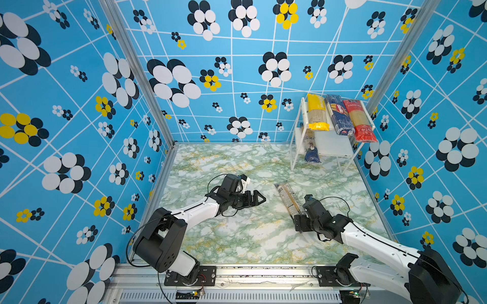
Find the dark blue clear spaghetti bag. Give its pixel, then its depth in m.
(312, 154), 0.900 m
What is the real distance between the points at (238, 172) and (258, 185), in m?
0.14
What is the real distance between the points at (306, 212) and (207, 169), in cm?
62.5
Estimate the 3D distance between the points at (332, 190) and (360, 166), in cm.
32.1
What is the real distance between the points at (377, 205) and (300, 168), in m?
0.44
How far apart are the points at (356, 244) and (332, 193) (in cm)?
47.1
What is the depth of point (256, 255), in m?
0.81
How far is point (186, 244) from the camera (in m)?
0.84
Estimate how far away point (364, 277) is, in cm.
58.8
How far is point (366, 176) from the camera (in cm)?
110.1
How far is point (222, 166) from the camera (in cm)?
110.6
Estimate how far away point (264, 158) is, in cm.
114.9
